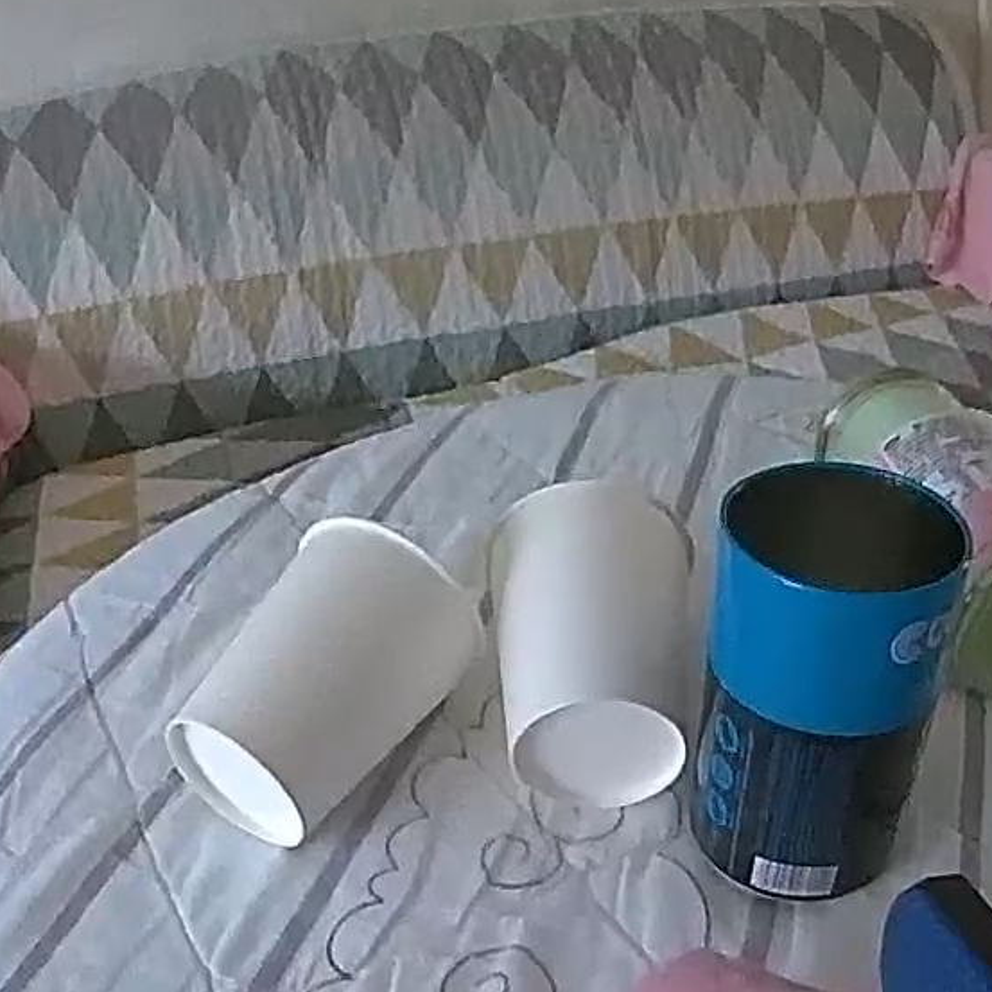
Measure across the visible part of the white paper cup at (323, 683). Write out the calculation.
Actual span ≈ 6.1 cm
Edge pixels: (243, 625), (403, 741)
Span in the image = sqrt((403 - 243)^2 + (741 - 625)^2) = 198 px
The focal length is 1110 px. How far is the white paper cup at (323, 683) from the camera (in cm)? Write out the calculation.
Distance from the camera = focal length * actual span / span in the image = 1110 * 6.1 / 198 = 34.2 cm
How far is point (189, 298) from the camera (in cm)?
132.7
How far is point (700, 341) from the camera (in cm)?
143.7
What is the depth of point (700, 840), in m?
0.309
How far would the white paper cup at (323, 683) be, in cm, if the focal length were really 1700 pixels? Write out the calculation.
Distance from the camera = focal length * actual span / span in the image = 1700 * 6.1 / 198 = 52.4 cm
